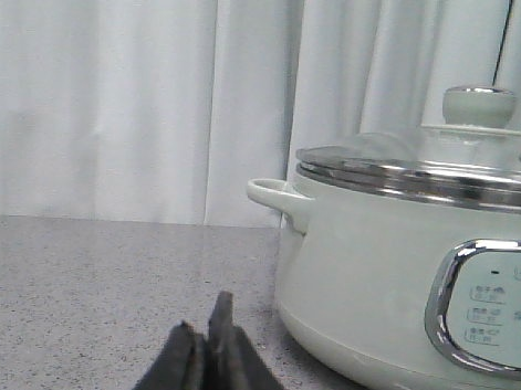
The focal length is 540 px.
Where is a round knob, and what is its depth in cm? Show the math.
Location: (478, 106)
Edges: (477, 126), (480, 86)
Apparent size = sqrt((480 - 477)**2 + (126 - 86)**2) = 40 px
Physical size ~ 2.6 cm
Distance from the camera = focal length * physical size / apparent size = 540 * 2.6 / 40 = 35.1 cm
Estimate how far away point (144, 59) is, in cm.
72.5
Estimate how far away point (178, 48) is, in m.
0.723
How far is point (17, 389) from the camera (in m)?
0.327
